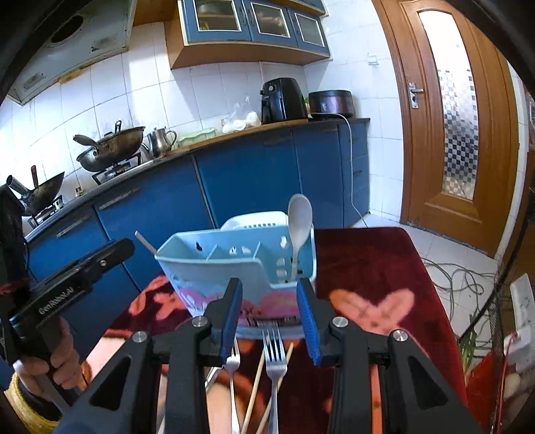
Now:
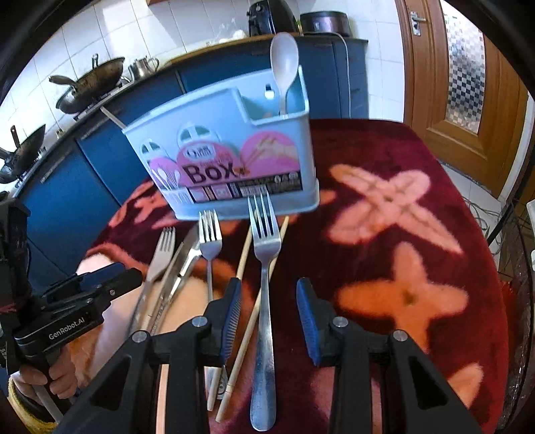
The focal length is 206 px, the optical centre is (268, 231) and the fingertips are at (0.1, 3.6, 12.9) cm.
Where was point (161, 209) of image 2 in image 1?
[181, 312]
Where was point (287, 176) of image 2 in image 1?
[294, 317]
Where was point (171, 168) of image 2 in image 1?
[200, 299]
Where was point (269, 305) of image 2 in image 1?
[276, 409]
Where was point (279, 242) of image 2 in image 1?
[285, 366]
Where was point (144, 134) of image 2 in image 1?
[175, 269]
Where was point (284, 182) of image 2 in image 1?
[291, 320]
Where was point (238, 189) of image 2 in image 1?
[255, 321]
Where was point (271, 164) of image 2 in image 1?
[282, 310]
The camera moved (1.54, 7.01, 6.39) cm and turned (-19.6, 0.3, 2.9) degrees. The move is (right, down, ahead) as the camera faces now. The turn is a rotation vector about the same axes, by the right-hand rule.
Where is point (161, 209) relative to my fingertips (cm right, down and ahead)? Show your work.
Same point in image 1: (181, 312)
Lens distortion: too large to triangulate
Depth by eye ≈ 28.8 cm
Right of the camera ≈ -16.7 cm
Down from the camera ≈ -3.5 cm
From the fingertips = (right, down, depth) - fingertips = (-16.7, -3.5, 28.8) - (0.1, 3.6, 12.9) = (-16.8, -7.1, 15.9) cm
If I closed now, would that point be between the fingertips? no
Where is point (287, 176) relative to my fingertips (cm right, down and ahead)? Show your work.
Same point in image 1: (294, 317)
Lens distortion: too large to triangulate
Depth by eye ≈ 18.5 cm
Right of the camera ≈ 1.7 cm
Down from the camera ≈ -5.2 cm
From the fingertips = (right, down, depth) - fingertips = (1.7, -5.2, 18.5) - (0.1, 3.6, 12.9) = (1.6, -8.8, 5.6) cm
If I closed now, would that point be between the fingertips? no
